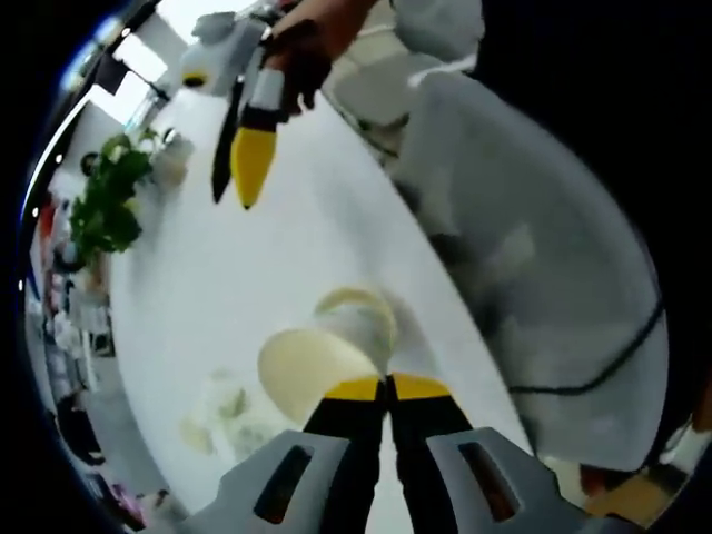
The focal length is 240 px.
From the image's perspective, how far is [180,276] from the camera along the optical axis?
0.353m

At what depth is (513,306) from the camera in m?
0.216

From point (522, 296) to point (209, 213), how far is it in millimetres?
512

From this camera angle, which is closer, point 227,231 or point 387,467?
point 387,467

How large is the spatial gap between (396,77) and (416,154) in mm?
808

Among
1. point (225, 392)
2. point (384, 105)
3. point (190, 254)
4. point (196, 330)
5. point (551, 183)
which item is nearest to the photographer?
point (551, 183)

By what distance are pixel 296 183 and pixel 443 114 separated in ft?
0.761

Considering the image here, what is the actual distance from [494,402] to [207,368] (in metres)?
0.442

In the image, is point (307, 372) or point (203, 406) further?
point (203, 406)

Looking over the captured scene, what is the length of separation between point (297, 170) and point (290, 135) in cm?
9.3

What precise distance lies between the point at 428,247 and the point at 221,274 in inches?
12.66

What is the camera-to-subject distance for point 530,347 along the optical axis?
8.07 inches

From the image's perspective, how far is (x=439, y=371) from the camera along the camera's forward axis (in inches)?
9.51

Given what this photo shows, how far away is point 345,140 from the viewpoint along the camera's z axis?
1.032 feet

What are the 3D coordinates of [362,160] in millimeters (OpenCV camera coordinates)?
(-27, -156, 302)

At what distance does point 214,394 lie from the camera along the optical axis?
241mm

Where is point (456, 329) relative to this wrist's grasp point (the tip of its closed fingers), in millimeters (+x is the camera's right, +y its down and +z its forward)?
(84, 11, 121)

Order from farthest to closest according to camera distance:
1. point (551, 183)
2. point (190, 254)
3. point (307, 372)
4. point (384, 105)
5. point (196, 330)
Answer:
point (384, 105)
point (190, 254)
point (196, 330)
point (551, 183)
point (307, 372)

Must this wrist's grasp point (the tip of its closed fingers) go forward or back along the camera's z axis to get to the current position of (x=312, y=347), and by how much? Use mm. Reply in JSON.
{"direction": "back", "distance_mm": 27}

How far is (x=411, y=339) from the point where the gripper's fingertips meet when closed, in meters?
0.135

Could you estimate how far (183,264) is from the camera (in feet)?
1.169

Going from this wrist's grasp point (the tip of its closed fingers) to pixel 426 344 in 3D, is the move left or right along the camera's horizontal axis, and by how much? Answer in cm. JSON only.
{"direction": "right", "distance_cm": 5.2}

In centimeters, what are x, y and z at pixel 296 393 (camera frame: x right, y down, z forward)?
(-4.2, 5.8, 10.0)

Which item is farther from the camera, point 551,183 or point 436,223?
point 436,223

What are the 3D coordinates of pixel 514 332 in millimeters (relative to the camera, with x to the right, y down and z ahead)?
(144, 63, 223)

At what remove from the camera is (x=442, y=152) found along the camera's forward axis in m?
0.211

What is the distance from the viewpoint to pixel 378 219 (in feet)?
0.928
